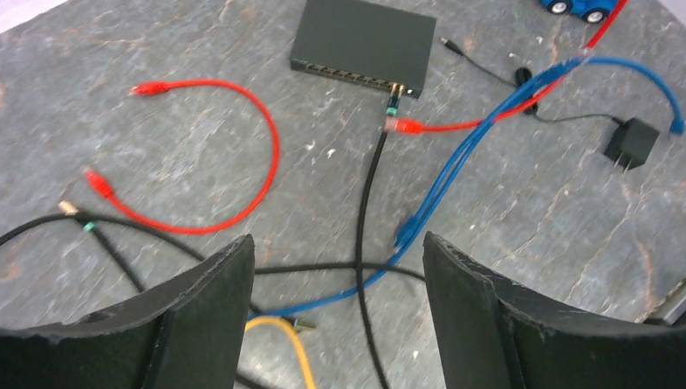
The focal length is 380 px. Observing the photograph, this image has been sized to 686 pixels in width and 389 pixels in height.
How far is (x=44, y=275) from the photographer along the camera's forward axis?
1.258 feet

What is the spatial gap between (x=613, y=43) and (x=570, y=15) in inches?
2.61

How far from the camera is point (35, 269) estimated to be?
0.384 m

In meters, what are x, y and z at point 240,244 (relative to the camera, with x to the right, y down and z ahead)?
(-0.035, 0.017, 0.130)

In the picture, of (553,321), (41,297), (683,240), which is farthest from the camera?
(683,240)

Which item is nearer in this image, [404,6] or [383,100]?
[383,100]

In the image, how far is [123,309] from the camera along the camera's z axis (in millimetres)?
80

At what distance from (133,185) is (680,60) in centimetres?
69.7

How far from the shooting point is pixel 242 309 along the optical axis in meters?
0.126

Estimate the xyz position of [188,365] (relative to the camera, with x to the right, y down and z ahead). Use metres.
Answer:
(-0.034, 0.038, 0.083)

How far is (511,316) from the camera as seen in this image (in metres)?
0.073

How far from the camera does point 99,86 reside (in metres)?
0.440

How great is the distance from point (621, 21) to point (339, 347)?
555 millimetres

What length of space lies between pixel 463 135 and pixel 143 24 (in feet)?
1.356

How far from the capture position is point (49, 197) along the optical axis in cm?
40.4

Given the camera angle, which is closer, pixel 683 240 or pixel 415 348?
pixel 415 348

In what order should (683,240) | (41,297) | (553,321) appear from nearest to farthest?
1. (553,321)
2. (41,297)
3. (683,240)

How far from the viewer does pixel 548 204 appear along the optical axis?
43.2 centimetres

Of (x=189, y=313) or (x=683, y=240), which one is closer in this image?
(x=189, y=313)

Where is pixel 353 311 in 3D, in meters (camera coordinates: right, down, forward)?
(0.010, 0.121, 0.390)

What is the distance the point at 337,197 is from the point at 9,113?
38.3 centimetres

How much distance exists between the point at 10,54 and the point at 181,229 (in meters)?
0.302

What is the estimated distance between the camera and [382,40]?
447mm
